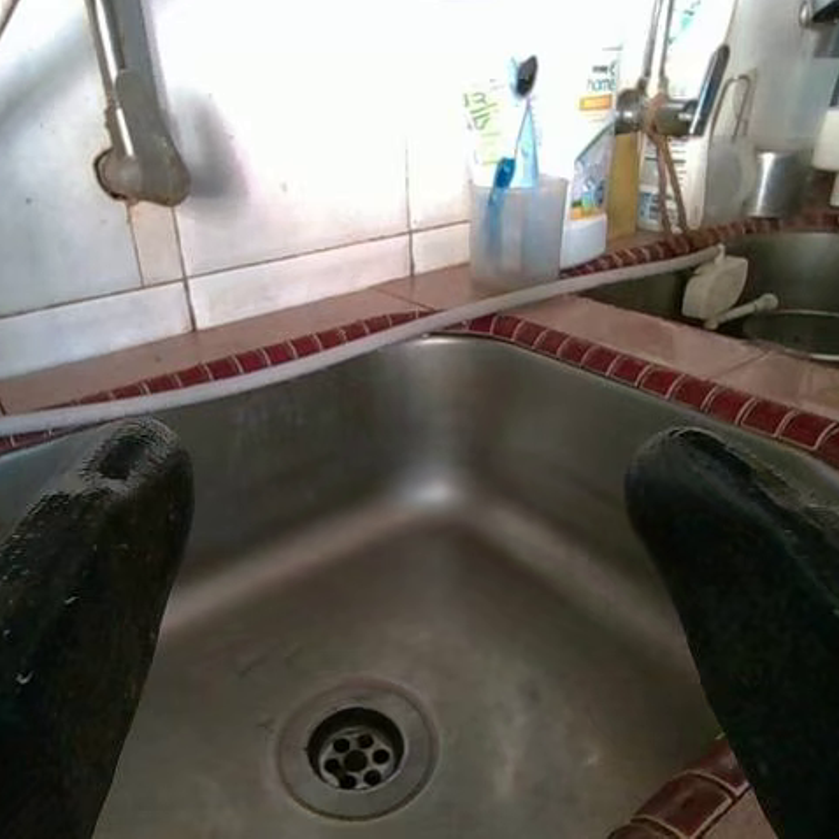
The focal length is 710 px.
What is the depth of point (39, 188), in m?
0.407
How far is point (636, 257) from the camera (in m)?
0.624
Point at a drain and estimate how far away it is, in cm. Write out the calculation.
Pixel: (357, 746)
Endpoints: (283, 778), (428, 727)
Apparent size = √((428 − 283)² + (778 − 727)²) = 154 px
True size ≈ 8.1 cm
Distance = focal length × true size ÷ apparent size = 710 × 8.1 ÷ 154 = 37.3 cm
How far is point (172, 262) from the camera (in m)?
0.468
